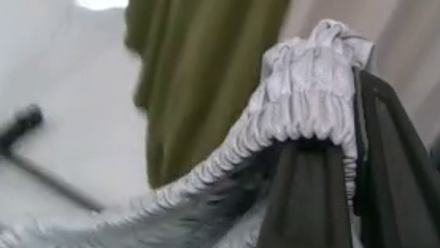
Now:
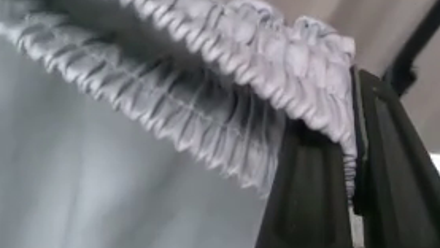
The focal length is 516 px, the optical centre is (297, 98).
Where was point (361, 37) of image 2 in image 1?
[401, 79]
